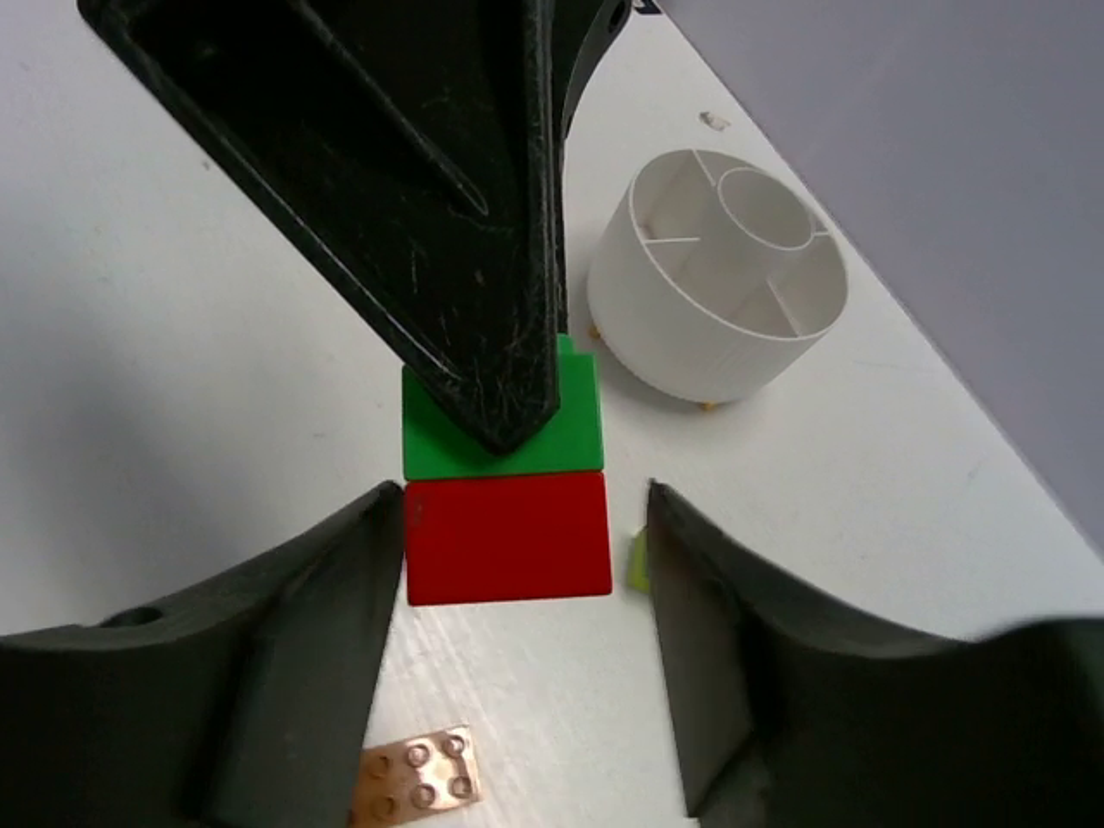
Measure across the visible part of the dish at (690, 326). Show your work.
Real size ≈ 14.2 cm
Edge pixels: (621, 362), (792, 191)
Size in pixels = sqrt((792 - 621)^2 + (362 - 191)^2) = 242 px
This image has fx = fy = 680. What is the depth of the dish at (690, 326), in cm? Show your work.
Distance from the camera = focal length * real size / size in pixels = 680 * 14.2 / 242 = 39.9 cm
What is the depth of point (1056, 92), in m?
0.452
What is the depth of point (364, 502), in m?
0.132
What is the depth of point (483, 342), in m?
0.102
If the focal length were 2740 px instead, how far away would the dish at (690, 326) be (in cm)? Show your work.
Distance from the camera = focal length * real size / size in pixels = 2740 * 14.2 / 242 = 160.8 cm
